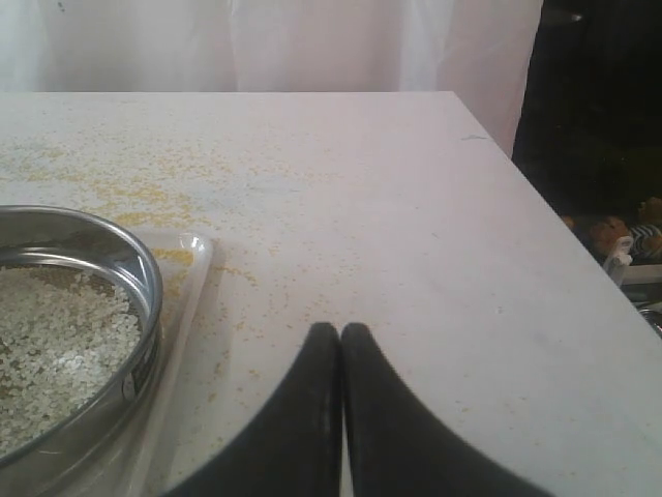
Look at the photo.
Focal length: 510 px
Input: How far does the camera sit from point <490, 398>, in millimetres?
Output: Maybe 303 mm.
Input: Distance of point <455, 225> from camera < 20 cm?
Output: No.
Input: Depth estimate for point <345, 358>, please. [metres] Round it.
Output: The camera is 0.10 m from point <345, 358>.
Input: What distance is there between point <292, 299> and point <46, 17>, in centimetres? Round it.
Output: Best guess: 55 cm.
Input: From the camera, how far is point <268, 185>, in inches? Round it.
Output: Around 19 in.
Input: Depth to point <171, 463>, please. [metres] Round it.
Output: The depth is 0.26 m.
